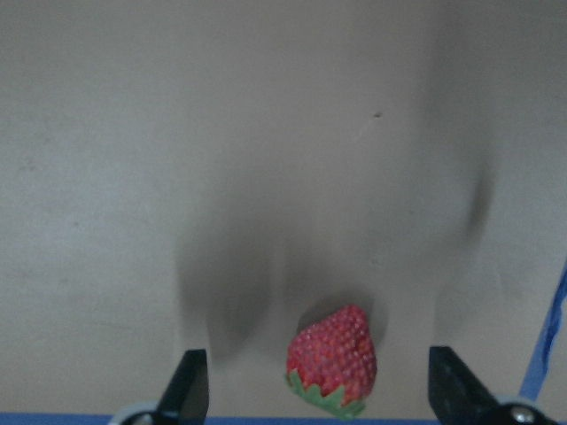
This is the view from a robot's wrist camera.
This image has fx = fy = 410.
Operator: Tell me the distance from the viewpoint to pixel column 102, row 220. A rough figure will do. Spell it out.
Robot: fourteen centimetres
Operator: Order pixel column 97, row 69 and pixel column 270, row 376 by distance to the camera: which is closest?
Robot: pixel column 97, row 69
Operator: What's the camera-distance offset of pixel column 453, row 158 beyond pixel column 107, row 51? A rough figure will do. Spell it out.
Robot: two centimetres
